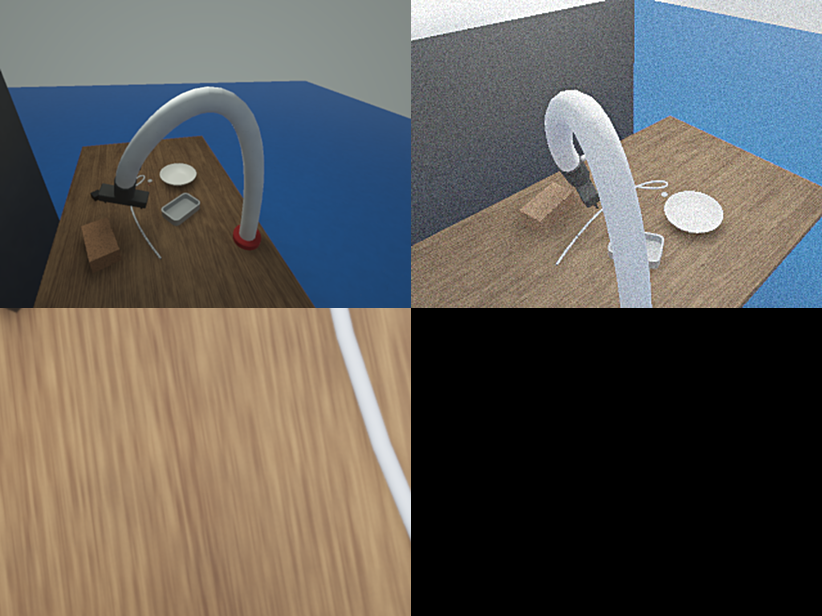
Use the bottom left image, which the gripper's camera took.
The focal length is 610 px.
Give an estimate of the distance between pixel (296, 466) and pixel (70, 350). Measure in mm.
I'd say 99 millimeters.

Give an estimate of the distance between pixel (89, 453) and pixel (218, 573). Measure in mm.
I'd say 67 millimeters.

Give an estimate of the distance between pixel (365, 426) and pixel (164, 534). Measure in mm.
I'd say 79 millimeters.

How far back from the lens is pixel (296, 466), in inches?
Pixel (296, 466) sits about 7.8 inches away.

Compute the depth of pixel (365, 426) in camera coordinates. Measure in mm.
Looks like 191 millimeters.

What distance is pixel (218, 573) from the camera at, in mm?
About 208 millimeters.

